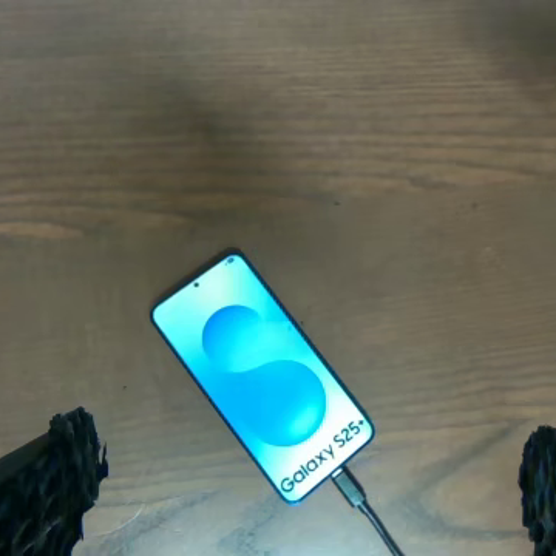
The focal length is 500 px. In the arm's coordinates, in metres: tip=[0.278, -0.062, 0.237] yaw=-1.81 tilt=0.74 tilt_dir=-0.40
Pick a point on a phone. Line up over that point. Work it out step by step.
Phone: pixel (295, 417)
Going straight down, the gripper lands at: (253, 427)
Error right in the image ~ 0.026 m
Error up in the image ~ 0.006 m
Image right, in the arm's axes = (cos(yaw), sin(yaw)) = (cos(-1.81), sin(-1.81)) = (-0.237, -0.972)
Image up, in the arm's axes = (-sin(yaw), cos(yaw)) = (0.972, -0.237)
Move = error right * image right + error up * image up = 0.026 * (-0.237, -0.972) + 0.006 * (0.972, -0.237) = (0.000, -0.027) m
Target = tip + move = (0.278, -0.062) + (0.000, -0.027) = (0.278, -0.089) m
Distance to move = sqrt(0.000**2 + (-0.027)**2) = 0.027 m
Lined up before the move (within 0.02 m)? 0.027 >= 0.02, so no
